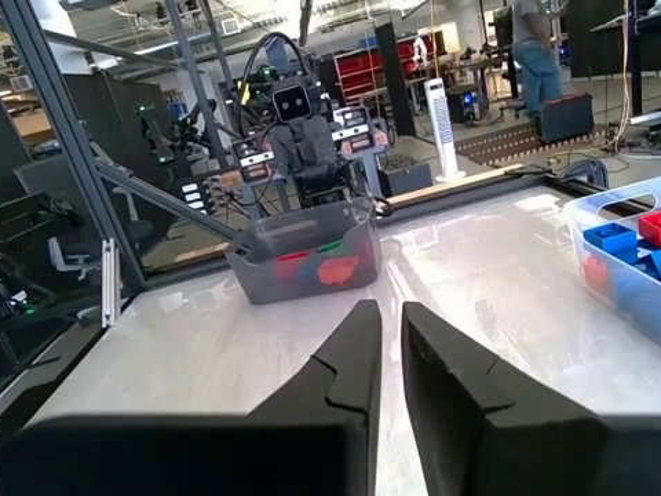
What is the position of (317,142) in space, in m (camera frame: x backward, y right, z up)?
(-0.586, -0.017, 0.137)

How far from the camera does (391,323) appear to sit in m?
0.439

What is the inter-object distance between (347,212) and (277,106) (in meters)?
0.169

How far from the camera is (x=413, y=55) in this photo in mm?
3615

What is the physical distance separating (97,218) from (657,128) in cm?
355.0

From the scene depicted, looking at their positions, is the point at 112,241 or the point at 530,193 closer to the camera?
the point at 530,193

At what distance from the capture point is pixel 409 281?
50.7 cm

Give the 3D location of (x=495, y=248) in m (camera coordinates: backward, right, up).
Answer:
(-0.525, 0.195, -0.001)

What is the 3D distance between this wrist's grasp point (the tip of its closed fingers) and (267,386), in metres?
0.316

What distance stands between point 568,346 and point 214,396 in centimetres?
30.3

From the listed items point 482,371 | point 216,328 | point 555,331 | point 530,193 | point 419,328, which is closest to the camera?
point 482,371

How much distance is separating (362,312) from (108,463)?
0.212 ft

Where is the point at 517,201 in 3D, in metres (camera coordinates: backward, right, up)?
(-0.640, 0.270, 0.067)

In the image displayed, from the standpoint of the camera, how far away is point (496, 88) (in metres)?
3.737

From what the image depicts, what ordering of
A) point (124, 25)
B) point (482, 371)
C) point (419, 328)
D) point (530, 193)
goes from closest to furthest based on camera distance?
point (482, 371) < point (419, 328) < point (530, 193) < point (124, 25)

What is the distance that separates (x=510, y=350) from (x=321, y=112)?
0.378 m

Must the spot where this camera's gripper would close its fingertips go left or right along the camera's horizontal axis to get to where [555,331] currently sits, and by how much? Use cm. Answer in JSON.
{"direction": "right", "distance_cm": 17.1}

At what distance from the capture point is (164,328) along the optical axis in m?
0.574

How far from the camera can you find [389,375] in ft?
1.208

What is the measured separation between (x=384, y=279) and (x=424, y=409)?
0.447m

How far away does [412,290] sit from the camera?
0.488m

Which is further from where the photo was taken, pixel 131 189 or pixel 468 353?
pixel 131 189

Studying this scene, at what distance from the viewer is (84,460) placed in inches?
1.43

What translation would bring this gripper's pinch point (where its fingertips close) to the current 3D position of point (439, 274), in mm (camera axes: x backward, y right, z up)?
(-392, 110, -12)

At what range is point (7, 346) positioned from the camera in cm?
65.1

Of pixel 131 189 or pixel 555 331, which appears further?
pixel 131 189

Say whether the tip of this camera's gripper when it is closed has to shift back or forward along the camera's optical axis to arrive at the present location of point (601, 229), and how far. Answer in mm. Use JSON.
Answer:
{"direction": "forward", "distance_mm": 286}
